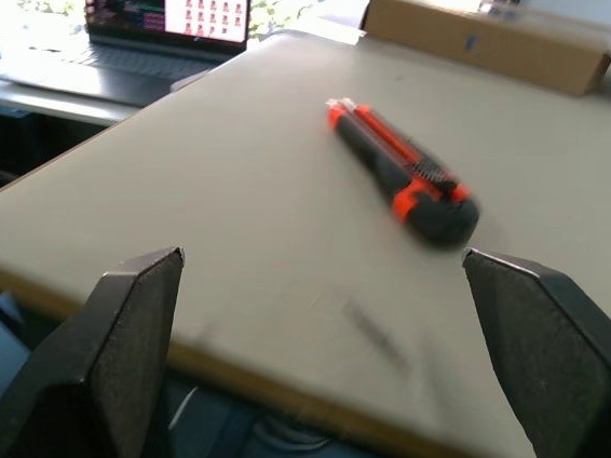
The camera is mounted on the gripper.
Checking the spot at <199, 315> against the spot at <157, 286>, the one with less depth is the spot at <157, 286>.
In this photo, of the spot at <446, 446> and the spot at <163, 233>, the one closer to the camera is the spot at <446, 446>.
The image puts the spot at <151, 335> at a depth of 3.2 inches.
